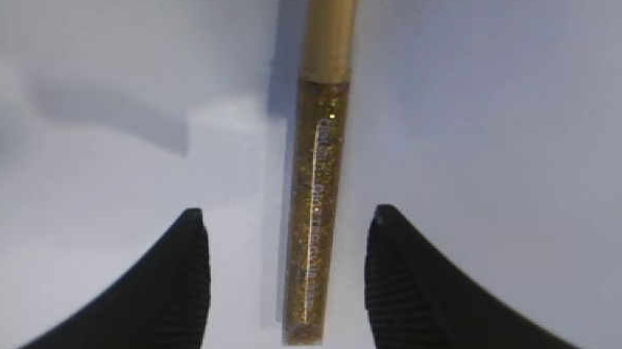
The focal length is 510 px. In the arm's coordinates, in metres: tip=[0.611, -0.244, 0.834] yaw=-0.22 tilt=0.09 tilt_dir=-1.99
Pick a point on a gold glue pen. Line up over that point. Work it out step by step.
Gold glue pen: pixel (314, 150)
Spot straight below the gripper: (285, 140)
Gap right in the image ~ 0.008 m
Gap up in the image ~ 0.003 m
Image right, in the arm's axes = (cos(yaw), sin(yaw)) = (cos(-0.22), sin(-0.22)) = (0.976, -0.218)
Image up, in the arm's axes = (-sin(yaw), cos(yaw)) = (0.218, 0.976)
Move = gap right * image right + gap up * image up = 0.008 * (0.976, -0.218) + 0.003 * (0.218, 0.976) = (0.008, 0.001) m
Target = tip + move = (0.611, -0.244) + (0.008, 0.001) = (0.619, -0.243) m
Length of the move = sqrt(0.008**2 + 0.001**2) = 0.008 m
Lined up already (within 0.02 m)? 0.008 < 0.02, so yes
